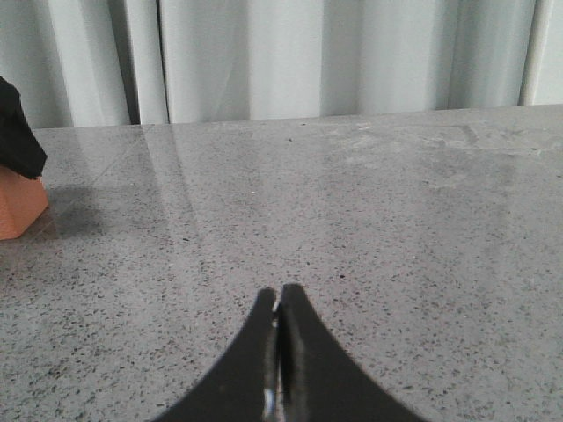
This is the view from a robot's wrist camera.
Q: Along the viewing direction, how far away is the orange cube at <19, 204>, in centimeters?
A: Roughly 35.0 cm
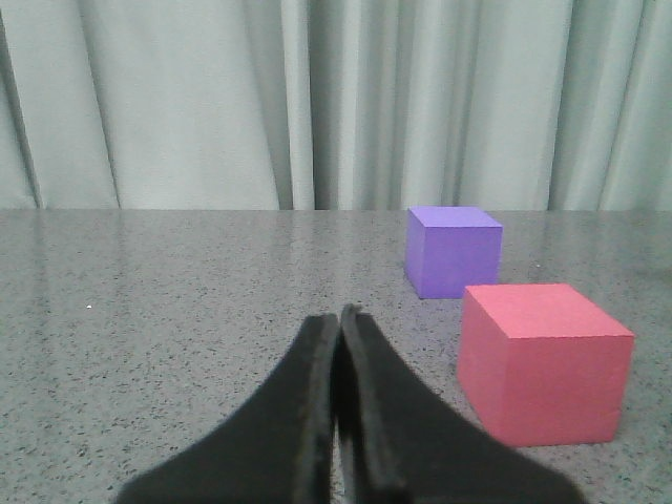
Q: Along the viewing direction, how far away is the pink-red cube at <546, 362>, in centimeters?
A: Roughly 23.6 cm
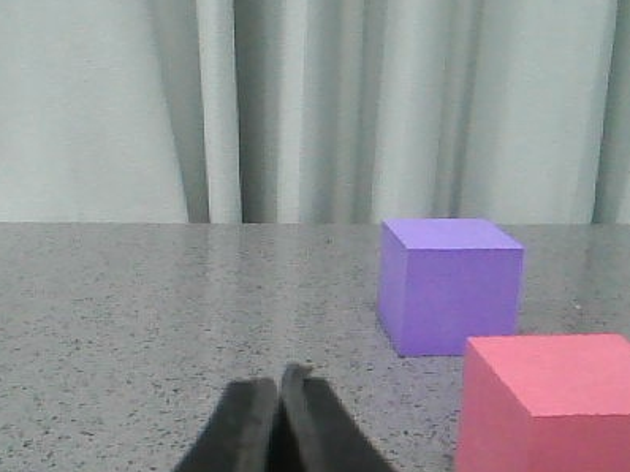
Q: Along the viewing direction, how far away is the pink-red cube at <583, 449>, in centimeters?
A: Roughly 24.0 cm
